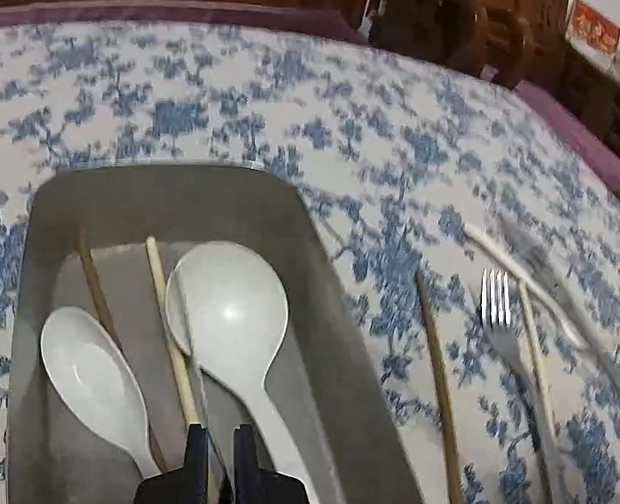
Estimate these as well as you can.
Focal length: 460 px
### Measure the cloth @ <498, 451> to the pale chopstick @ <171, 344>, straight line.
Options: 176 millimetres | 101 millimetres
176 millimetres

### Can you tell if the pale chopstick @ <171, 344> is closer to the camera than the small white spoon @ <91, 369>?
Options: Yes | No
No

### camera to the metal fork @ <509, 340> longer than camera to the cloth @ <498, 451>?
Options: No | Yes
Yes

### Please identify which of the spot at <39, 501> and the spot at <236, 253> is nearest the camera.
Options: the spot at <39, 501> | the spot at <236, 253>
the spot at <39, 501>

